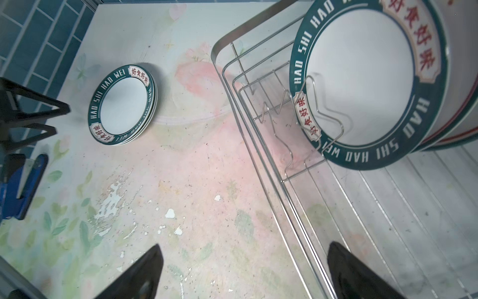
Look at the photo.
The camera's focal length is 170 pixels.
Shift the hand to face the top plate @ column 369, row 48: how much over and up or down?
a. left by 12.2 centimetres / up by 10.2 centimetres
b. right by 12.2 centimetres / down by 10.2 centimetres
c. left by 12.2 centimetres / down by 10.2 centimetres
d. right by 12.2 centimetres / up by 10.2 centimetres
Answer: d
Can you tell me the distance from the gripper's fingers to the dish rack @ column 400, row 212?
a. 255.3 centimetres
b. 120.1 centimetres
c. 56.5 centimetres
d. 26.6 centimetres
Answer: d
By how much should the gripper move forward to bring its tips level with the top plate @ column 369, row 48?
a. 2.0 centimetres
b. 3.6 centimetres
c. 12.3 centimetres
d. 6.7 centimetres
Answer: c
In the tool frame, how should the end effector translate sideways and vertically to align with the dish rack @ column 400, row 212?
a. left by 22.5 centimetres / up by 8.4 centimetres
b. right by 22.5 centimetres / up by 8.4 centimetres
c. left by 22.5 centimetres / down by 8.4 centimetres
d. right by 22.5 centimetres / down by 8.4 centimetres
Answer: d
